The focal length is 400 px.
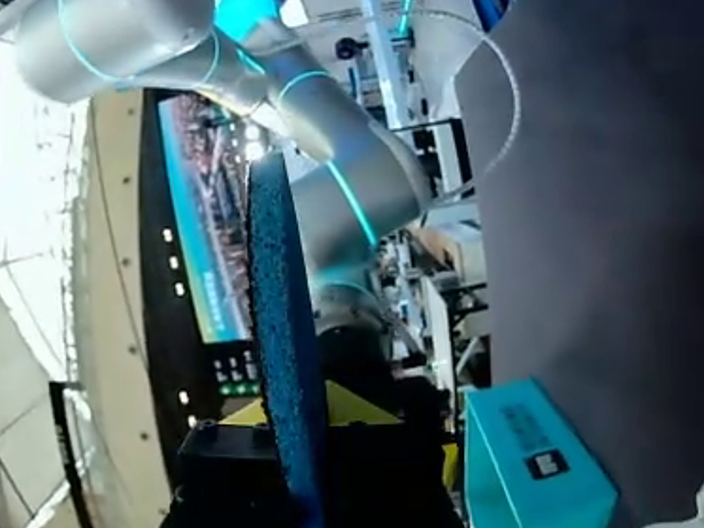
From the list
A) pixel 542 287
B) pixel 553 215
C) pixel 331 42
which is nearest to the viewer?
pixel 553 215

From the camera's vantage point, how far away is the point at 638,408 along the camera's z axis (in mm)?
343

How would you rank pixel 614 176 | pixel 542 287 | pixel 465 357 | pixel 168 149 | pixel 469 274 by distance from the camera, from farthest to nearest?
pixel 168 149 > pixel 465 357 > pixel 469 274 > pixel 542 287 > pixel 614 176

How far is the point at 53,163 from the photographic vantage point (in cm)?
426.8

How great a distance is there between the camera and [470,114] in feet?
2.696

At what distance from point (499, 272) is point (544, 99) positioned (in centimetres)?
46.7

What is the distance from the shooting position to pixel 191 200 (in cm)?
575.1

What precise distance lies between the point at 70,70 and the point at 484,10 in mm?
2215

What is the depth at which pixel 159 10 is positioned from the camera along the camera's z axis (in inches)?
8.63

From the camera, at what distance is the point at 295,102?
44.0cm

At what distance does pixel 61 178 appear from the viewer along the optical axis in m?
4.391

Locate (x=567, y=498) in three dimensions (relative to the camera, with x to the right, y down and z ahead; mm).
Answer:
(280, 304, 392)

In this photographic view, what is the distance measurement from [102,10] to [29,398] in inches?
229.49

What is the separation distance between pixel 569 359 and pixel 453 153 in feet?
9.300

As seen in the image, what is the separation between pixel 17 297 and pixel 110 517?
12.424 feet

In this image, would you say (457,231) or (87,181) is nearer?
(457,231)

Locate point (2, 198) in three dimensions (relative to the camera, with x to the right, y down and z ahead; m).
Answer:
(-4.470, -0.737, 3.630)

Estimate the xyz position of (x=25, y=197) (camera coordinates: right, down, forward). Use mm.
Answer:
(-4320, -802, 3949)

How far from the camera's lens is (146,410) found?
4832 mm

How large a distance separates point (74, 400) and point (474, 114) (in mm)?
6223

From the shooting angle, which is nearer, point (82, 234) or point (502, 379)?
point (502, 379)

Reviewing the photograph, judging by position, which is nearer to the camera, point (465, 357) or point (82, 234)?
point (465, 357)

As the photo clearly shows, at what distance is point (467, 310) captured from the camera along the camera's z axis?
209.7cm
